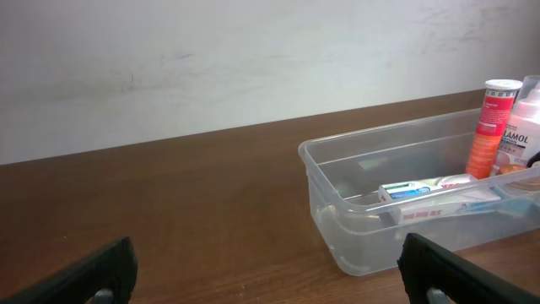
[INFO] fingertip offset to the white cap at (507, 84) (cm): 27.8 right, 0.4 up, 25.1 forward
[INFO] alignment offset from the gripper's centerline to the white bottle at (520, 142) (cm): 31.1 right, 6.5 down
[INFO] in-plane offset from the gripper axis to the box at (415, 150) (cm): 19.7 right, 8.9 down
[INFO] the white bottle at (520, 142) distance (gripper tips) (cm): 39.8
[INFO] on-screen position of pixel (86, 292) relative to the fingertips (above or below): below
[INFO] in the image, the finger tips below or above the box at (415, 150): below
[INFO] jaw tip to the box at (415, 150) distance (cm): 34.2
